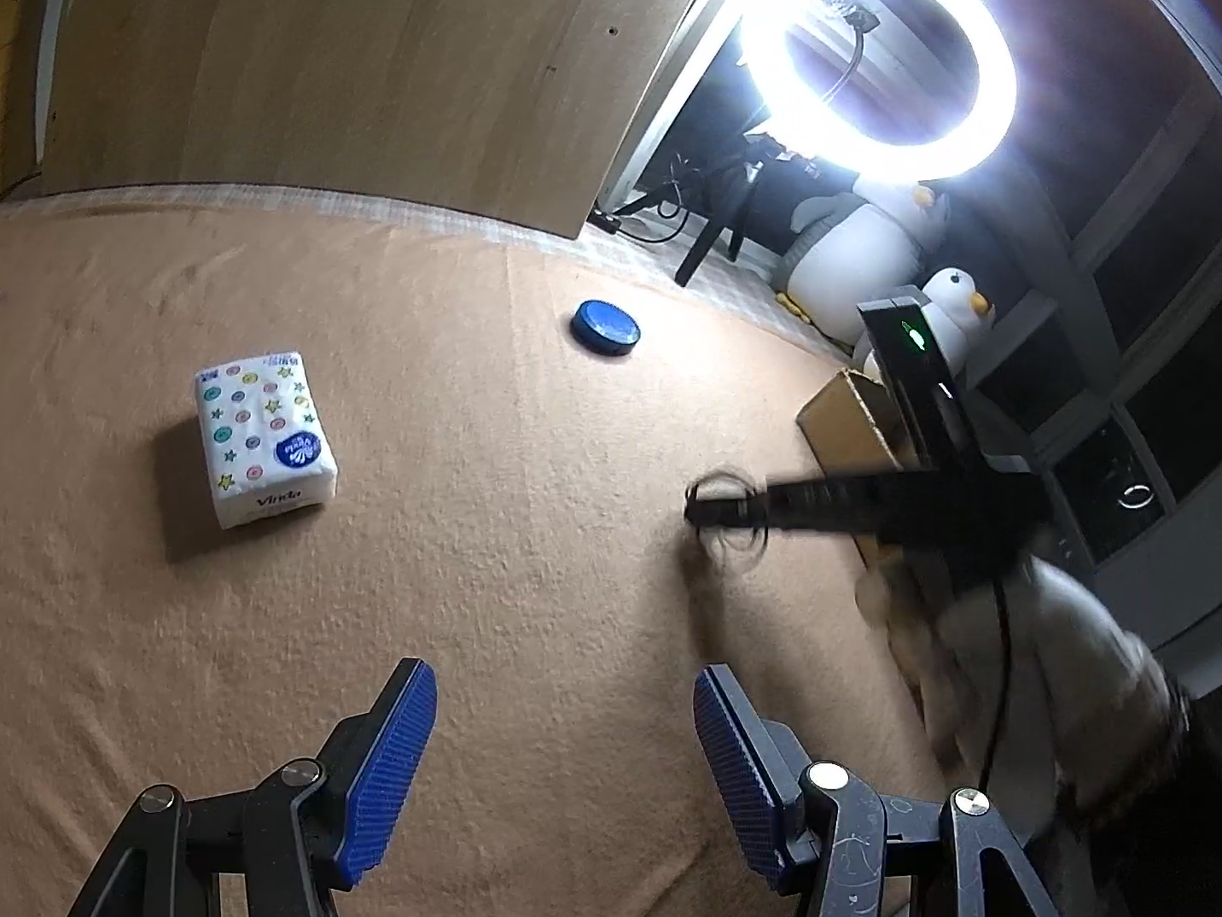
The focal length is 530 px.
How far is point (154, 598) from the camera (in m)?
0.161
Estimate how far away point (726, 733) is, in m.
0.092
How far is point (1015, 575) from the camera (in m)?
0.153
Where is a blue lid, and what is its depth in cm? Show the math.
Position in the image: (608, 329)
Edges: (575, 310), (634, 349)
Size in the image = √((634 - 575)² + (349 - 310)²) = 71 px
True size ≈ 5.0 cm
Distance = focal length · true size / size in the image = 530 · 5.0 / 71 = 37.3 cm
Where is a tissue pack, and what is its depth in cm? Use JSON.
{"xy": [263, 439], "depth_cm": 18.6}
